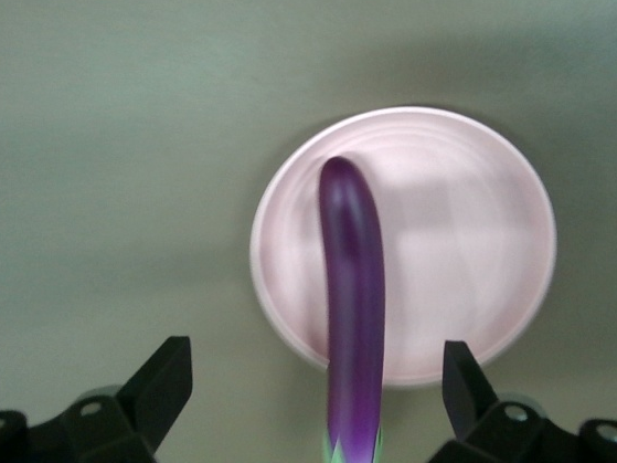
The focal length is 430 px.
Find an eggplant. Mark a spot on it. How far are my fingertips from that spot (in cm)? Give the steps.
Where the fingertips would meet: at (317, 364), depth ≈ 16.4 cm
Eggplant: at (354, 296), depth ≈ 25.4 cm
Forward = object depth - fingertip depth = 25.4 - 16.4 = 9.0 cm
Right of the fingertips ≈ 1.6 cm
Down from the fingertips ≈ -0.7 cm
Straight-line distance = √(forward² + right² + down²) = √(9.0² + 1.6² + (-0.7)²) = 9.2 cm
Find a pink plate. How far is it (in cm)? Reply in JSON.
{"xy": [475, 243], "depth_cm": 29.7}
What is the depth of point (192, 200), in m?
0.299
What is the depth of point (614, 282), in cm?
31.4
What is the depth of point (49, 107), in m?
0.281
